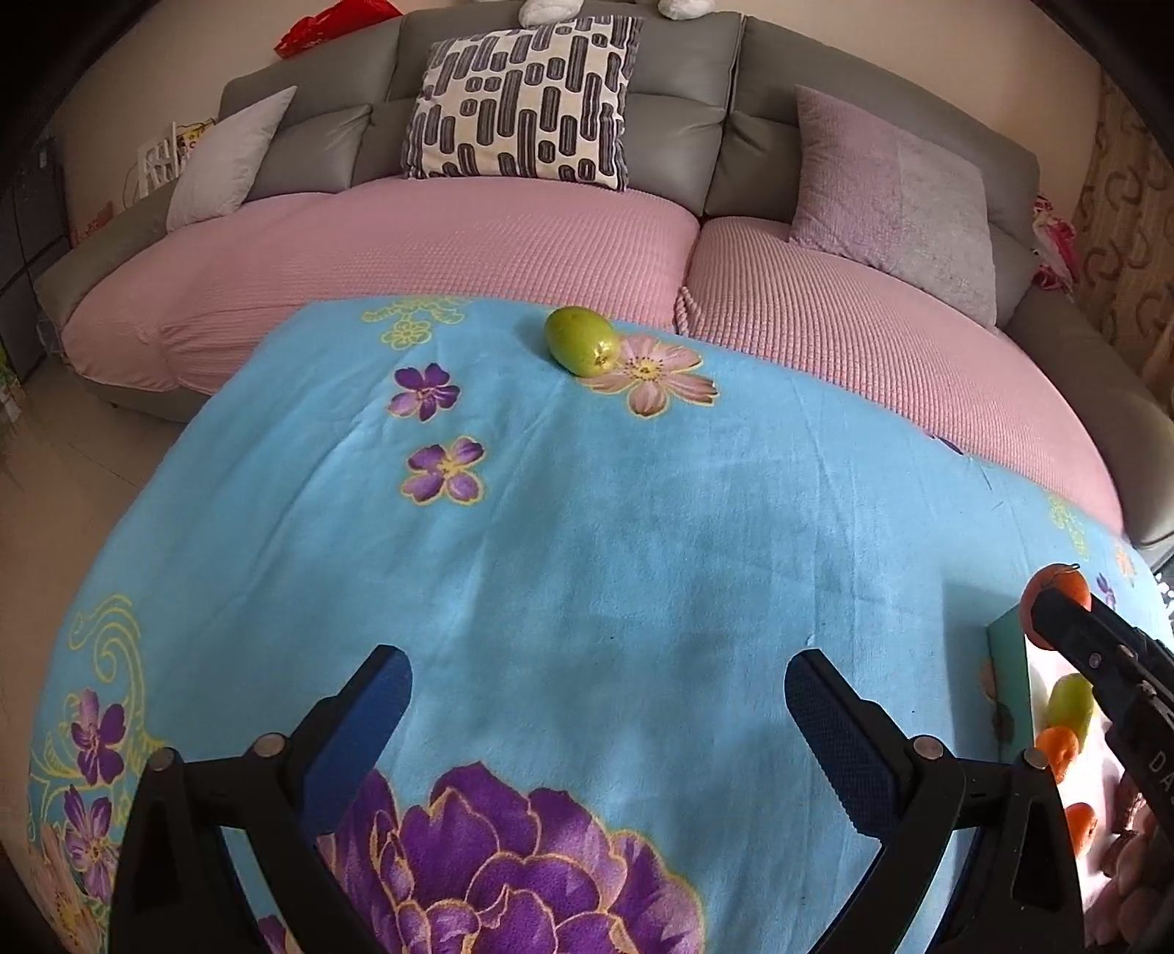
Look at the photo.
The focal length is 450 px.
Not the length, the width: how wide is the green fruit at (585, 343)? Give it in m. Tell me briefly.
0.043 meters
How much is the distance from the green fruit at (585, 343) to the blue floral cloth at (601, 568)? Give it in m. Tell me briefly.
About 0.136 meters apart.
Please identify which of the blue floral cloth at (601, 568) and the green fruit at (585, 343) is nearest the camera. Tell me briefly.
The blue floral cloth, it seems.
